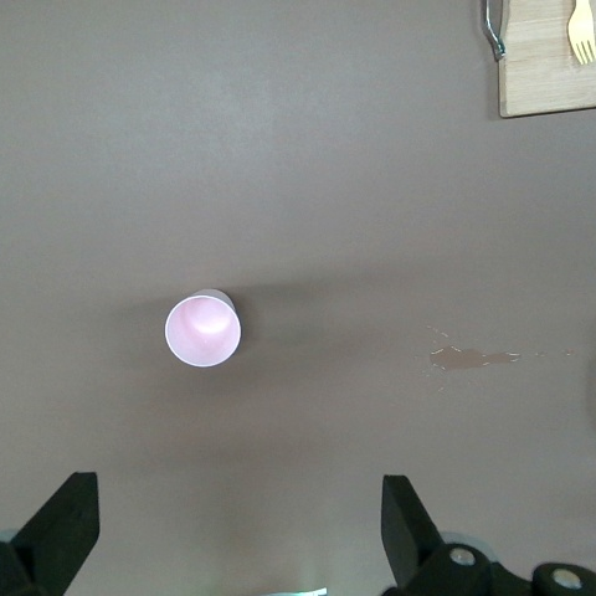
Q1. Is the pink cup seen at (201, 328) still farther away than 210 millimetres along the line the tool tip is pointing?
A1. yes

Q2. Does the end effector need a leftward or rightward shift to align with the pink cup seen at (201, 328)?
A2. With the gripper as reference, the pink cup seen at (201, 328) sits to the left.

